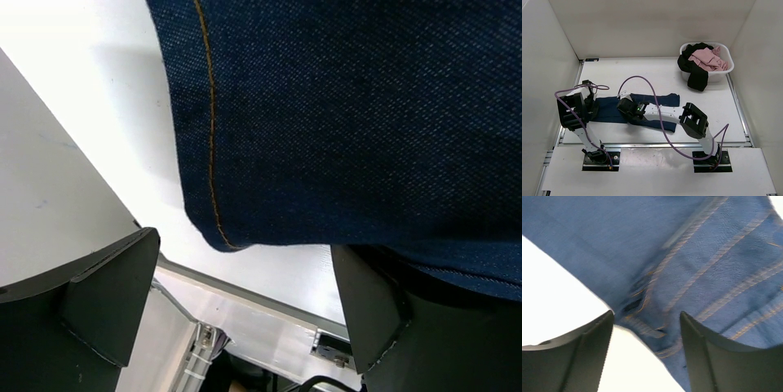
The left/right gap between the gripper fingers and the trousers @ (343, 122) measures 2.7 cm right.
